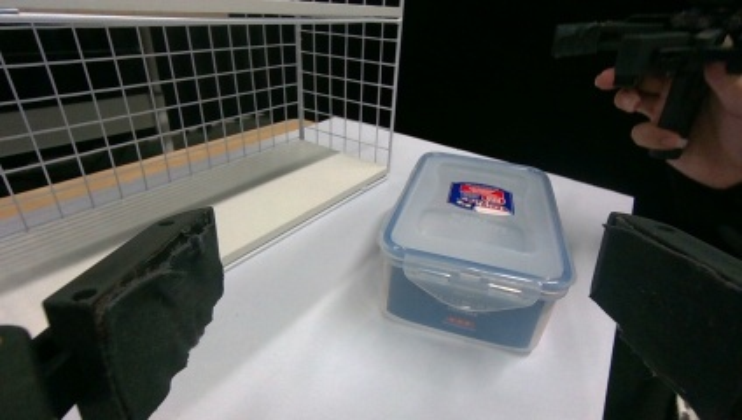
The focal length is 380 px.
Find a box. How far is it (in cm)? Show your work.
Location: (476, 245)
Edges: (384, 228), (573, 270)
Apparent size = √((573 − 384)² + (270 − 228)²) = 194 px
Real size ≈ 12.5 cm
Depth = focal length × real size / apparent size = 380 × 12.5 / 194 = 24.5 cm
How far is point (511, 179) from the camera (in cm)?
34.7
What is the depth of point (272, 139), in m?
0.587
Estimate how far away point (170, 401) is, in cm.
21.4
